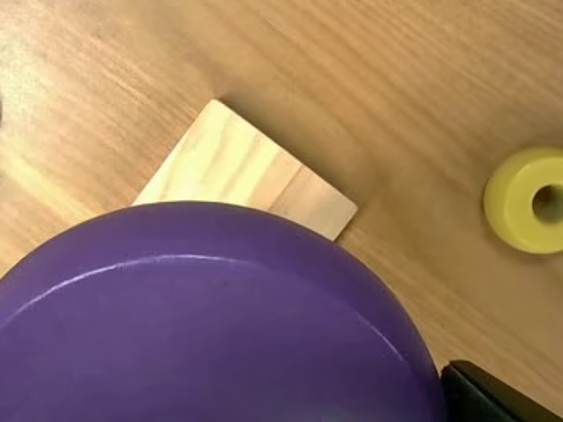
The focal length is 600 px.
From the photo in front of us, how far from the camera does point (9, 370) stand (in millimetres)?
76

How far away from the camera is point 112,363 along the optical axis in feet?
0.254

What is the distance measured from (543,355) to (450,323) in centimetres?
5.0

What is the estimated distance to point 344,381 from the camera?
8.3cm

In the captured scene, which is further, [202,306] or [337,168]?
[337,168]

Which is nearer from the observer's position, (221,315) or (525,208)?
(221,315)

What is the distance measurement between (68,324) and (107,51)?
225mm

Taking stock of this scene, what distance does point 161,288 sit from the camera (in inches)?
2.96

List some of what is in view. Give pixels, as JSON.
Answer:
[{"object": "purple ring", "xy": [196, 344]}]

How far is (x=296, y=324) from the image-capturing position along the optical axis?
0.079 m

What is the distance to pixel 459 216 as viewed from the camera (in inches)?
11.98

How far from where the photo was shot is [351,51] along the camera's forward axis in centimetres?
28.5

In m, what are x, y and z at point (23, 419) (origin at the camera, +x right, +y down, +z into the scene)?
(-0.035, 0.029, 0.078)

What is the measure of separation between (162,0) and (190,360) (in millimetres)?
231

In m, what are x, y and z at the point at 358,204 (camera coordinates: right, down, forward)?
(0.036, -0.004, 0.298)

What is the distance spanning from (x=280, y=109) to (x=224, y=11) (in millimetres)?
54

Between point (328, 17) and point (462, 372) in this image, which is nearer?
point (462, 372)

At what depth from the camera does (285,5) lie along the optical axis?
27.8cm
